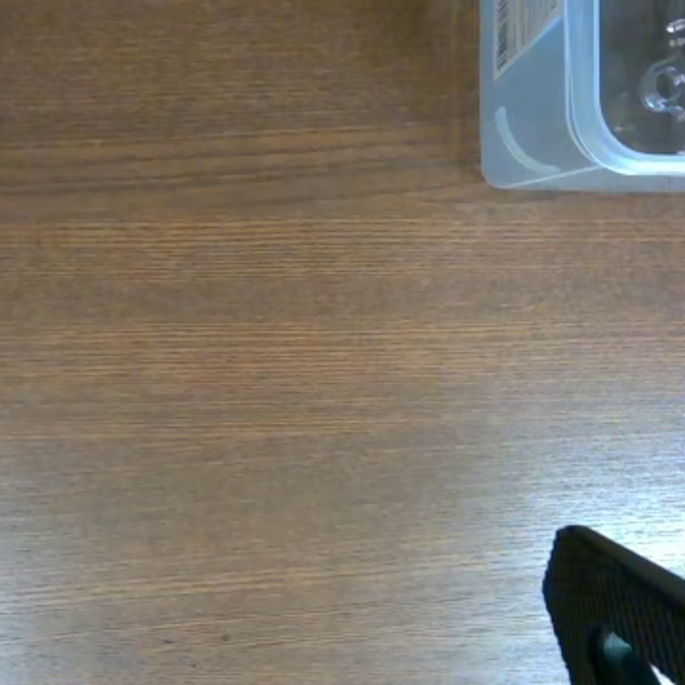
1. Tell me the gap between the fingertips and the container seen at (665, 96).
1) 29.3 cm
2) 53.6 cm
1
